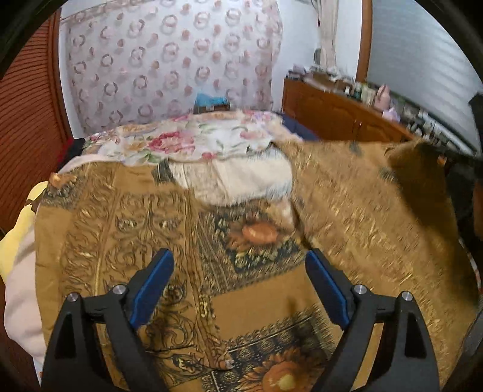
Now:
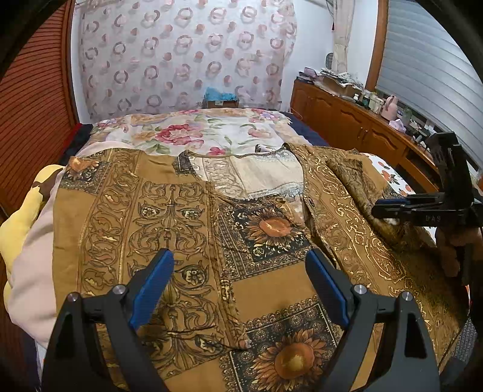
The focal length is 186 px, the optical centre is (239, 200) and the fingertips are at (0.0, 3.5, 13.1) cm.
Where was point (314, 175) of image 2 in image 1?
[304, 172]
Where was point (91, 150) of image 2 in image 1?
[71, 165]
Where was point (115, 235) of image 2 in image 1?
[92, 251]
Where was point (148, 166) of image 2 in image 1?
[127, 177]
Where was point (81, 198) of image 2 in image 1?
[59, 214]
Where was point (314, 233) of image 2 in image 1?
[304, 238]
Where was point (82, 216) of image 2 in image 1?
[60, 232]
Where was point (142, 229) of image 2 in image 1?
[118, 244]
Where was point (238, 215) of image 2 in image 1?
[218, 223]
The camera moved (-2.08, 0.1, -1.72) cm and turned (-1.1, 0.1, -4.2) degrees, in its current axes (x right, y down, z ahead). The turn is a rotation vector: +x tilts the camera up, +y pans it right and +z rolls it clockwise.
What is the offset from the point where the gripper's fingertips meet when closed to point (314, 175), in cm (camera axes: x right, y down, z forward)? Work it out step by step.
Same point in image 1: (304, 172)
Lens distortion: small
Corrected for the turn = (304, 172) rotated by (1.1, -0.1, 4.2) degrees = (306, 173)
Shift in x = 306 - 314 = -8 px, too small to triangulate
Depth by eye ≈ 26.9 cm
Right of the camera ≈ 11.5 cm
Down from the camera ≈ -3.9 cm
From the fingertips = (right, down, depth) - fingertips = (11.5, -3.9, 26.9) - (0.0, 3.5, 13.1) = (11.5, -7.4, 13.8) cm
Would the fingertips close on that exact spot? no
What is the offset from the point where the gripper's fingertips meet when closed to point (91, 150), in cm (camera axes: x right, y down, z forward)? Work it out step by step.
Same point in image 1: (71, 165)
Lens distortion: too large to triangulate
Depth by eye ≈ 17.7 cm
Right of the camera ≈ -19.1 cm
Down from the camera ≈ -6.4 cm
From the fingertips = (right, down, depth) - fingertips = (-19.1, -6.4, 17.7) - (0.0, 3.5, 13.1) = (-19.1, -9.9, 4.6) cm
Would the fingertips close on that exact spot? no
